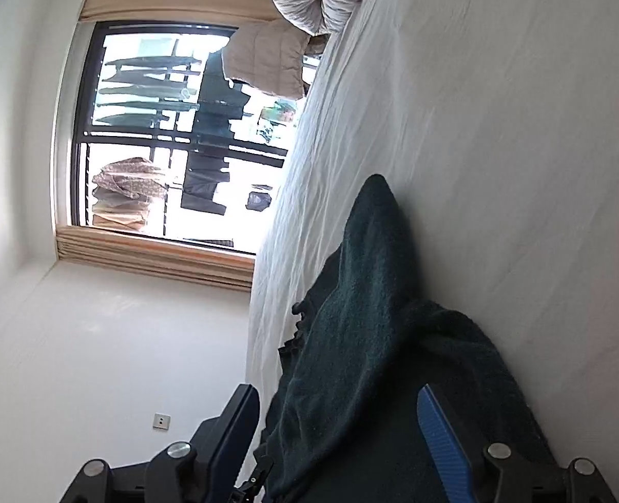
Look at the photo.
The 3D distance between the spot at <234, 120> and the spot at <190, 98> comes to 0.53 m.
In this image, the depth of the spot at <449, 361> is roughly 0.14 m.
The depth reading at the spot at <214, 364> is 1.86 m.
